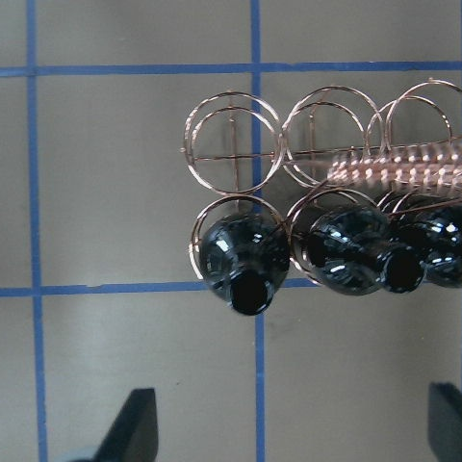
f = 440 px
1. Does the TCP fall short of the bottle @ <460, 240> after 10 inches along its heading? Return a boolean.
false
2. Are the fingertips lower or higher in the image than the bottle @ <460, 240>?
lower
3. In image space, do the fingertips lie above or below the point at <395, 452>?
above
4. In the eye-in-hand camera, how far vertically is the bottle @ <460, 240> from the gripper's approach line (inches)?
1.5 inches up
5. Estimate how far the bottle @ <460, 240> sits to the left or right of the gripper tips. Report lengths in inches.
5.2 inches to the right
